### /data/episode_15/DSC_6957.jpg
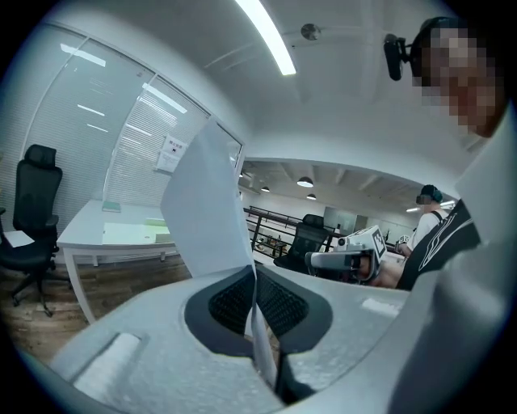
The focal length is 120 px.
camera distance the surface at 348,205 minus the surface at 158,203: 362 centimetres
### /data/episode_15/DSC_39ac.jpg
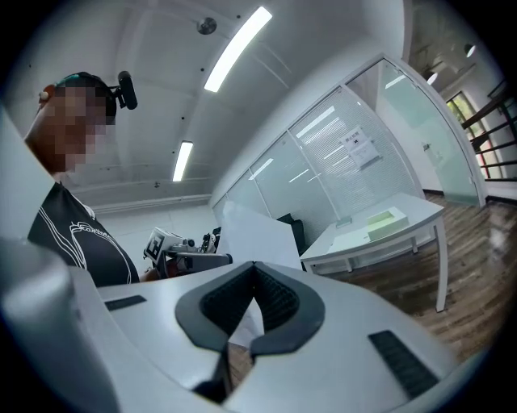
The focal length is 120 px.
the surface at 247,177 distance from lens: 272 centimetres
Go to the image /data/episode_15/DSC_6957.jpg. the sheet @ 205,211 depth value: 11 centimetres
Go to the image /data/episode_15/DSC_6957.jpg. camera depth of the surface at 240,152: 258 centimetres
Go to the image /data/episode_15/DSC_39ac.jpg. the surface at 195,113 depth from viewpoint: 211 centimetres
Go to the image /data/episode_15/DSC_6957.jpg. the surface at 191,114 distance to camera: 145 centimetres
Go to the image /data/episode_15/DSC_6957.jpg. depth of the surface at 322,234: 165 centimetres
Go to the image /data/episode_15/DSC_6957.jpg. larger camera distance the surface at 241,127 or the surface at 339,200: the surface at 339,200
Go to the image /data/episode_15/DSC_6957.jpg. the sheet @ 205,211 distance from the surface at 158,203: 179 centimetres
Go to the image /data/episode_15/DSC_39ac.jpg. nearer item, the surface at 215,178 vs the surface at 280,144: the surface at 280,144
